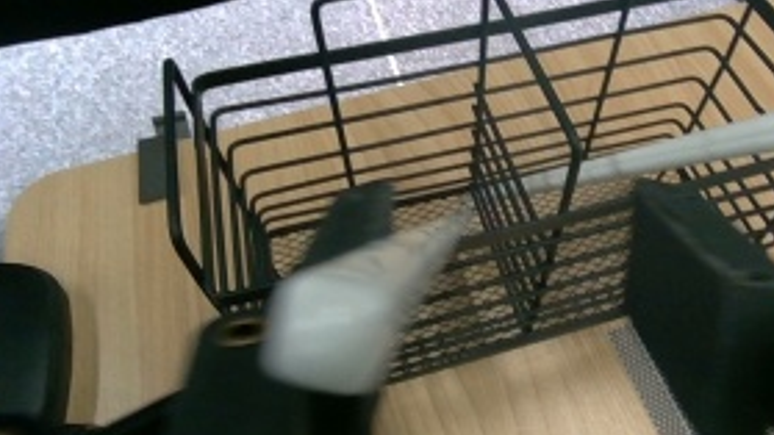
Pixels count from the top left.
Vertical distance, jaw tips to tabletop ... 170 millimeters
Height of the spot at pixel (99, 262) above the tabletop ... 0 millimeters
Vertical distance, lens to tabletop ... 266 millimeters
